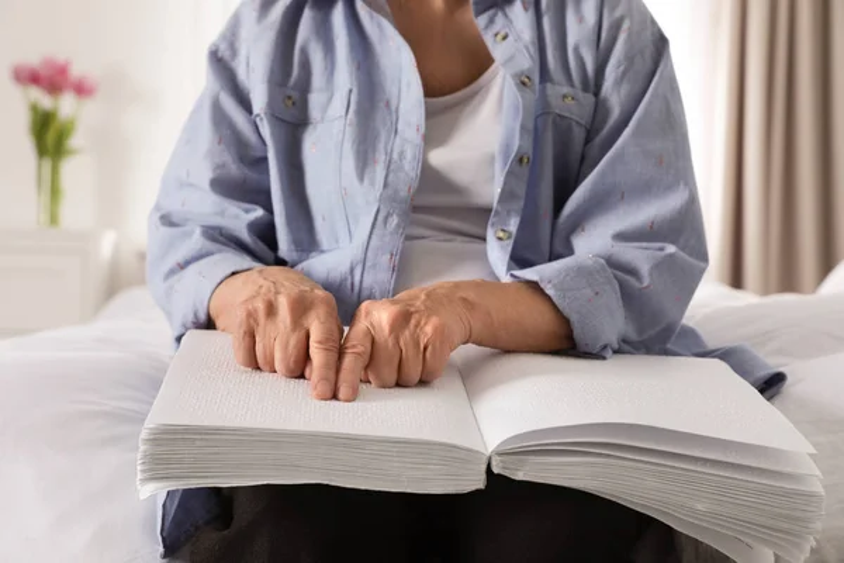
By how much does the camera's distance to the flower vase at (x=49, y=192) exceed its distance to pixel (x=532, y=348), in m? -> roughly 1.96 meters
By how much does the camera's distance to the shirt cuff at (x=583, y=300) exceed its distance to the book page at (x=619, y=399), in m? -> roughly 0.20 meters
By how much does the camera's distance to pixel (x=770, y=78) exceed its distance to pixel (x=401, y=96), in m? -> roughly 1.91 meters
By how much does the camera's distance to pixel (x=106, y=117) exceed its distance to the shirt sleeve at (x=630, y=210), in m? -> roughly 2.00 meters
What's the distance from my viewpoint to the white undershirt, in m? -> roughly 1.52 meters
